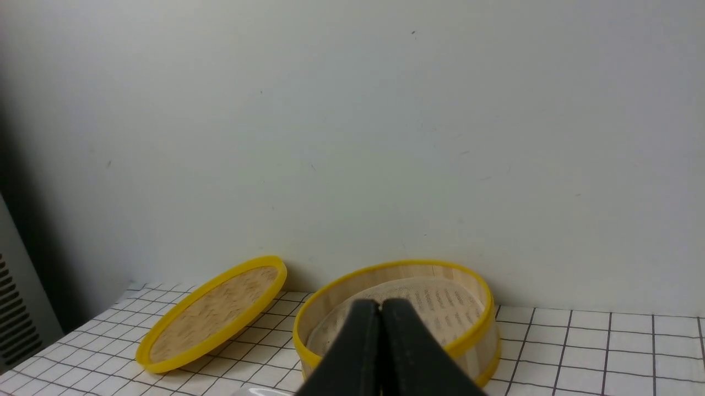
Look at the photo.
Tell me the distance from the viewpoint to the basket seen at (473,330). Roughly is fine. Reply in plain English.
It's roughly 54 centimetres from the lens.
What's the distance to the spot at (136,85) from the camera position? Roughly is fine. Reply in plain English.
Maybe 84 centimetres.
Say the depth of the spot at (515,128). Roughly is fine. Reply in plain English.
I'd say 59 centimetres.
